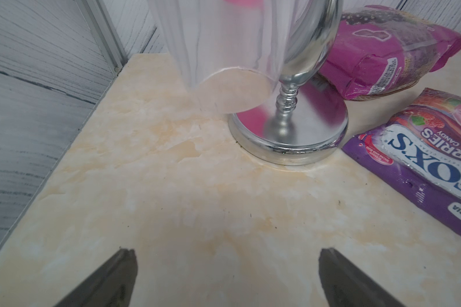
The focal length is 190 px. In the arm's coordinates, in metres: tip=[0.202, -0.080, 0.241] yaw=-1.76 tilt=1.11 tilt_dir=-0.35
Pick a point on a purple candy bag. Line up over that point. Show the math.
Purple candy bag: at (390, 47)
Spot straight below the gripper: (184, 266)
Offset right in the picture: about 0.206 m
Offset up in the picture: about 0.209 m
Picture right, in the arm's axes = (cos(yaw), sin(yaw)) = (cos(-1.76), sin(-1.76)) = (-0.188, -0.982)
Picture up, in the arm's axes = (-sin(yaw), cos(yaw)) = (0.982, -0.188)
Move = offset right * picture right + offset up * picture up = 0.206 * (-0.188, -0.982) + 0.209 * (0.982, -0.188) = (0.167, -0.242) m
Target = tip + move = (0.202, -0.080) + (0.167, -0.242) = (0.369, -0.322) m
Distance to move = sqrt(0.167^2 + (-0.242)^2) = 0.294 m
Lined up already (within 0.02 m)? 0.294 >= 0.02, so no
